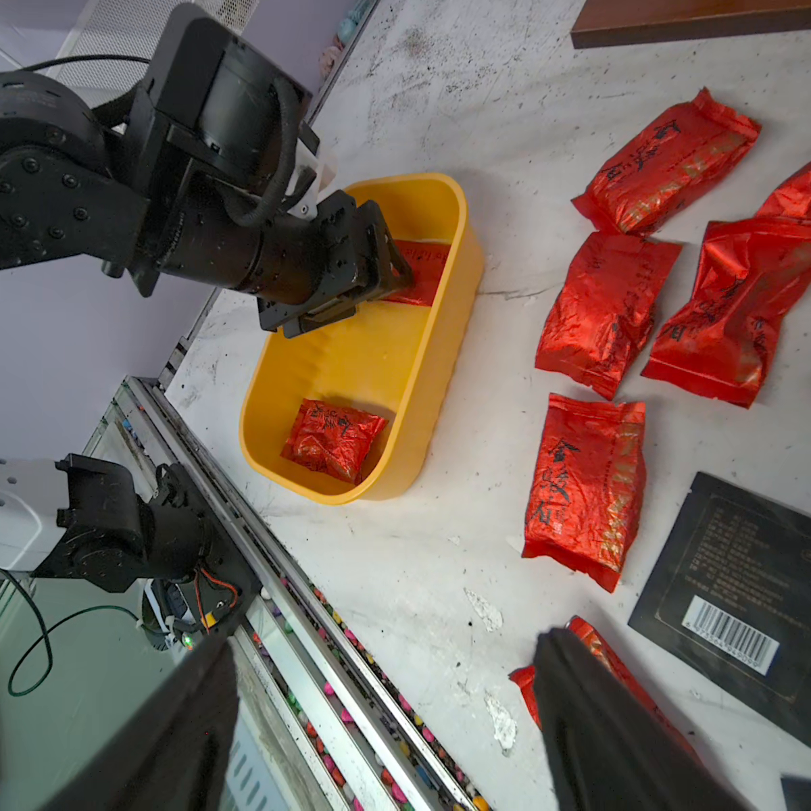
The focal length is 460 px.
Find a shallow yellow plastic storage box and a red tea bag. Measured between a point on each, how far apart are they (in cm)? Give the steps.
Shallow yellow plastic storage box: pixel (378, 361), depth ≈ 40.4 cm
Red tea bag: pixel (670, 164), depth ≈ 28.7 cm
Offset across the image ≈ 21.4 cm
Depth offset = 40.4 - 28.7 = 11.7 cm
Total distance = √(offset across the image² + depth offset²) = √(21.4² + 11.7²) = 24.4 cm
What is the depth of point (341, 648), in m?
0.361
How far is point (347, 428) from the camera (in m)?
0.367
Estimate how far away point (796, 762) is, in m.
0.202
